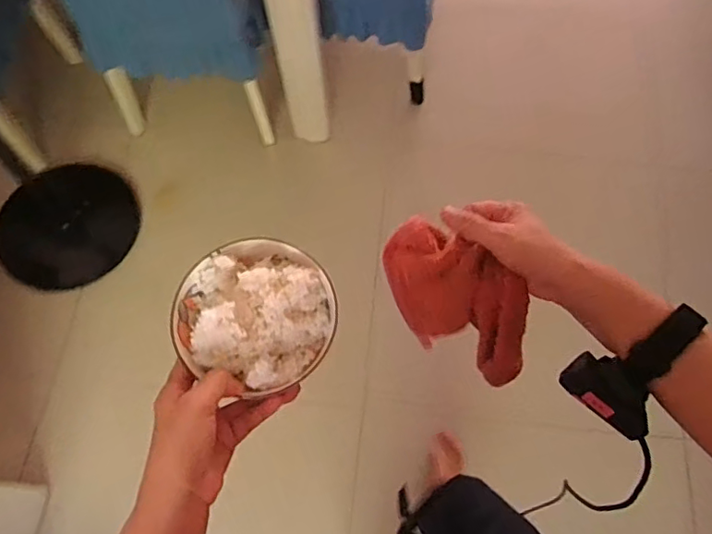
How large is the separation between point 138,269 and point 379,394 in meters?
0.785

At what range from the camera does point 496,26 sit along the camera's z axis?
2153 millimetres

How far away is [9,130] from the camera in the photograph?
153.1 centimetres

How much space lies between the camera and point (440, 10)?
86.52 inches

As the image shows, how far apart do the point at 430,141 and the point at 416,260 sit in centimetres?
217.3

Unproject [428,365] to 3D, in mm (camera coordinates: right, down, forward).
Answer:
(175, 235, 1314)

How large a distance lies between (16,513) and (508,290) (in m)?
1.260

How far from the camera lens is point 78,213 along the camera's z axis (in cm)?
159.1

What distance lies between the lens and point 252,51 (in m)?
1.464

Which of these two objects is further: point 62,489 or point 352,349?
point 352,349

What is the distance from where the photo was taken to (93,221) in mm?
1619

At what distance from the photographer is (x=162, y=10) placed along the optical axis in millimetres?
1395

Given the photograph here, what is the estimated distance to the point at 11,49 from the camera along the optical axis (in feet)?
5.190

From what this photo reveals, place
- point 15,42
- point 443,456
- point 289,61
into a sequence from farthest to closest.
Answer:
1. point 15,42
2. point 289,61
3. point 443,456

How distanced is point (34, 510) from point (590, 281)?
1.339 metres

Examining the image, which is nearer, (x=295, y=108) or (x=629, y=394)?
(x=629, y=394)

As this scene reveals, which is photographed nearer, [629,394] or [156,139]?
[629,394]

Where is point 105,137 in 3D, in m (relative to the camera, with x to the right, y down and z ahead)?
(-0.751, -0.390, 1.695)

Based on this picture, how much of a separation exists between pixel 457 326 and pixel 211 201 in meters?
1.451

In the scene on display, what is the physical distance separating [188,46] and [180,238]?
0.559 meters

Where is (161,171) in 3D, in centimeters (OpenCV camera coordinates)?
(-61.2, -30.1, 176.9)

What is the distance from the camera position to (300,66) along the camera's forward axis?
1453 millimetres

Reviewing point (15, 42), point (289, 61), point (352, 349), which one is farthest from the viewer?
point (352, 349)
